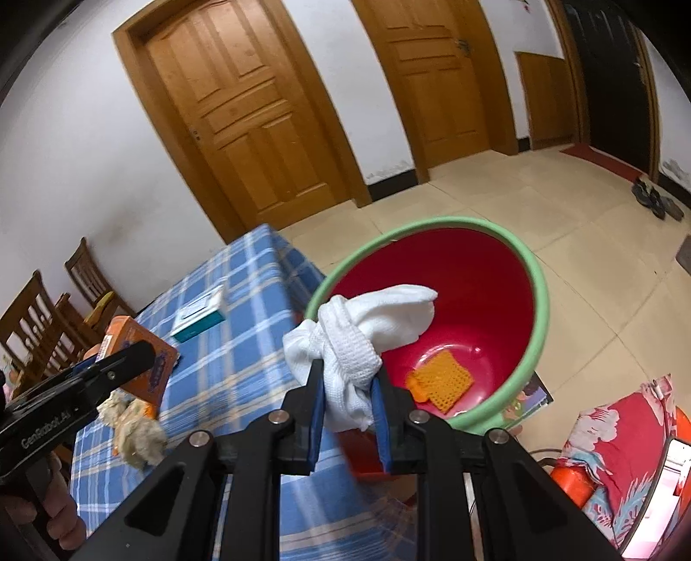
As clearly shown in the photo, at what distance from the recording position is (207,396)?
218 mm

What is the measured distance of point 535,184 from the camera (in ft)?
3.953

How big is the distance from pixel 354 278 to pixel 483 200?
1300 mm

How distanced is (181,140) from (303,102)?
2.594 feet

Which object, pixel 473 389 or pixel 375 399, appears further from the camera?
pixel 473 389

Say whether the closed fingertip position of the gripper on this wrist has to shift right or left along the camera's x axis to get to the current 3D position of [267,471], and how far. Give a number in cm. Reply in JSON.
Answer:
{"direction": "left", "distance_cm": 2.0}

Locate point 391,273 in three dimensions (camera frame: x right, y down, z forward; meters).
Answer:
(0.059, -0.035, 0.347)

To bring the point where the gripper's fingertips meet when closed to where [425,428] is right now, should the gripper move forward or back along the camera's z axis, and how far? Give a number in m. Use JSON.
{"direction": "back", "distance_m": 0.059}

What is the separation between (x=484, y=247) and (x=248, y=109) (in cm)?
170.0

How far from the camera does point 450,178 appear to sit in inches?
61.55

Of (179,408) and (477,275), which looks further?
(477,275)

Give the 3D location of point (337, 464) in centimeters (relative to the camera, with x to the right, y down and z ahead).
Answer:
(-0.6, 10.2, 14.1)

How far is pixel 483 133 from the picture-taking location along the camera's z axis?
1.637 m

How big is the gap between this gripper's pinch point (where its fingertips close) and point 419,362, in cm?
33.5

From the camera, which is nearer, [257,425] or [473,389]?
[257,425]

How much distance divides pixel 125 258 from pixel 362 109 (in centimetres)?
186.8

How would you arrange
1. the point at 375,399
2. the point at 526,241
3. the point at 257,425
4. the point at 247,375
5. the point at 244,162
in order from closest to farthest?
the point at 257,425, the point at 375,399, the point at 247,375, the point at 526,241, the point at 244,162

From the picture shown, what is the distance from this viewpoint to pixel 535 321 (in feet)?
0.549

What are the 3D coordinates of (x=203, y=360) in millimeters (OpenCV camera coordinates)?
(-158, 67, 257)

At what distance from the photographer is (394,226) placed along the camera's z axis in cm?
136.1

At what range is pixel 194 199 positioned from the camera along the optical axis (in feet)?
4.416

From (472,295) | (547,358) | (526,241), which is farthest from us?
(526,241)

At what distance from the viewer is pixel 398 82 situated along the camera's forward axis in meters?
1.157

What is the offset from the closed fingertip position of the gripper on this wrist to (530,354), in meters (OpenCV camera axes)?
(0.135, 0.004, 0.029)

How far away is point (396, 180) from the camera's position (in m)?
1.569

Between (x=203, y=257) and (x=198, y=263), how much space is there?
6.5 cm

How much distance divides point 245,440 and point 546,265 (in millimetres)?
1126
